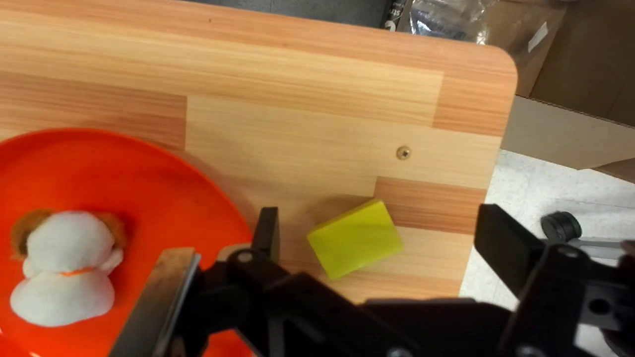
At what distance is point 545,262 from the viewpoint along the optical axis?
11.0cm

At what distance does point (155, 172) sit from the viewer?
20.2 centimetres

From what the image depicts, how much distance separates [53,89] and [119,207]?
7.2cm

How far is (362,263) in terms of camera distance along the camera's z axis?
0.658 ft

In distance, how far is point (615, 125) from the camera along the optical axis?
0.43m

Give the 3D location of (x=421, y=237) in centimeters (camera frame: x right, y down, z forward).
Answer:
(6.3, 3.5, 22.1)

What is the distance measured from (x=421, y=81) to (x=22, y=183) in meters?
0.23

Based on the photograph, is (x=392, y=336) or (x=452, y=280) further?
(x=452, y=280)

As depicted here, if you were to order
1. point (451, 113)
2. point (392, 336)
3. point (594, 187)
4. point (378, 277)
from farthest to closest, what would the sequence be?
point (594, 187) > point (378, 277) > point (451, 113) > point (392, 336)

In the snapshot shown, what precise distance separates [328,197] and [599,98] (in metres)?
0.56

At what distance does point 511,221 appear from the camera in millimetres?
138

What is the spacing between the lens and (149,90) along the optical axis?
19.7cm

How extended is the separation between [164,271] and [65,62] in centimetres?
15.3

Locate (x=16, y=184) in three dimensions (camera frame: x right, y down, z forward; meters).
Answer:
(-0.166, 0.003, 0.201)

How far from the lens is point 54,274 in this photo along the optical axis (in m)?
0.18

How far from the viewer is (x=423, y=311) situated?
9.3 cm

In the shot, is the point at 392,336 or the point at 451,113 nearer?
the point at 392,336

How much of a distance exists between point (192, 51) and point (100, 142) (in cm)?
6.9

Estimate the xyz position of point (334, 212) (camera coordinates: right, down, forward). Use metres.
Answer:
(0.010, 0.020, 0.217)

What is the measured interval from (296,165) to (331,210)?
1.34 inches

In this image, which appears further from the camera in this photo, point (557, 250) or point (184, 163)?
point (184, 163)

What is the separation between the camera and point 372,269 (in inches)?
8.90

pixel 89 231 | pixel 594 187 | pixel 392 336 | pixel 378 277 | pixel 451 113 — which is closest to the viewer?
pixel 392 336
